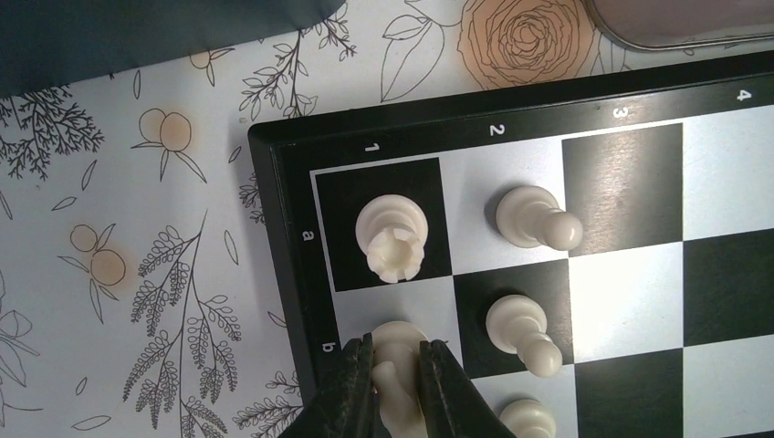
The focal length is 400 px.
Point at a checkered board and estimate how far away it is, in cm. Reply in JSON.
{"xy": [643, 143], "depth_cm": 10.1}
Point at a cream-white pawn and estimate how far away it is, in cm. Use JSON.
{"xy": [517, 323], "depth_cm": 10.0}
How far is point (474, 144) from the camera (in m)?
0.100
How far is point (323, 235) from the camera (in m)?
0.103
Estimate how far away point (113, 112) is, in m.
0.112
